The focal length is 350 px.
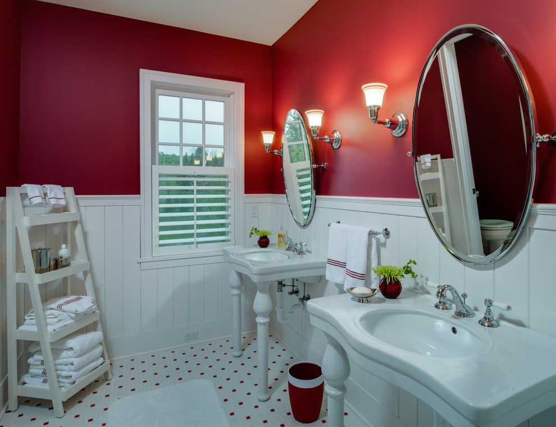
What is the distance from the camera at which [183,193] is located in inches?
111

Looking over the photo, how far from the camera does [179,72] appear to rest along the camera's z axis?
2797 millimetres

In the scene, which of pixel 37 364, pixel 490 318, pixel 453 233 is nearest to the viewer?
pixel 490 318

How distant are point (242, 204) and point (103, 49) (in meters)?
1.58

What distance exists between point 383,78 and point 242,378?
2066mm

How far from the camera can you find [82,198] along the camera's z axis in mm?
2508

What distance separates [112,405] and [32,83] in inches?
86.3

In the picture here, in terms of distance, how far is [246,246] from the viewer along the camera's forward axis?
292 centimetres

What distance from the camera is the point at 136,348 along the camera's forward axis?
2.69 metres

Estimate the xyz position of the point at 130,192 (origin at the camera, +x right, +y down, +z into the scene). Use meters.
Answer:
(-1.14, -0.16, 2.66)

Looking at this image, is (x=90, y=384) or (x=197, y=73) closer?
(x=90, y=384)

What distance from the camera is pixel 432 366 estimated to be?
908 millimetres

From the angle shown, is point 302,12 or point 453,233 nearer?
point 453,233

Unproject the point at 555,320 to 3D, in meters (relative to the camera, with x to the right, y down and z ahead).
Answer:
(0.86, 0.33, 1.08)

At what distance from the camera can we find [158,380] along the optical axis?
236 cm

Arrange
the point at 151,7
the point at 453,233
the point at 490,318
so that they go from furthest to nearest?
the point at 151,7, the point at 453,233, the point at 490,318

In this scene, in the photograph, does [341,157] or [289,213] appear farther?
[289,213]

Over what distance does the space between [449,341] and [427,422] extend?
0.53m

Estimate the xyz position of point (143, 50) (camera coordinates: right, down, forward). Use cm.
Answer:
(-104, -126, 268)

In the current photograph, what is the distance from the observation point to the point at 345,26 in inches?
82.1

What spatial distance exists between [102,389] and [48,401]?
0.97ft

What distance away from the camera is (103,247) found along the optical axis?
8.50 feet

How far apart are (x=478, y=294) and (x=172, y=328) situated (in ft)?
7.52
